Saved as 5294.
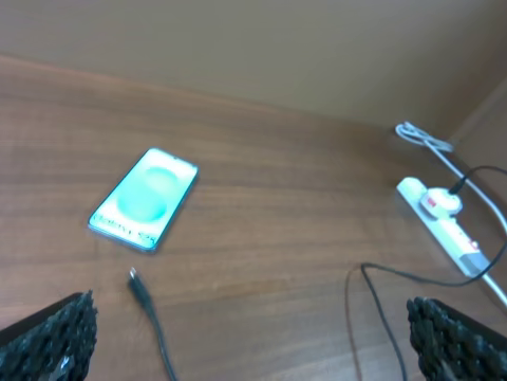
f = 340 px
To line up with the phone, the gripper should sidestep left.
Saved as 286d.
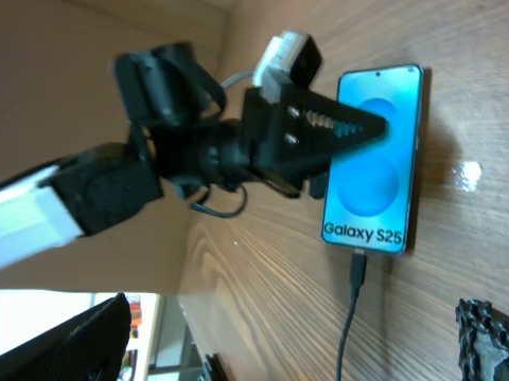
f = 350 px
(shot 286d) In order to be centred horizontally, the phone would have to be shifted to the left.
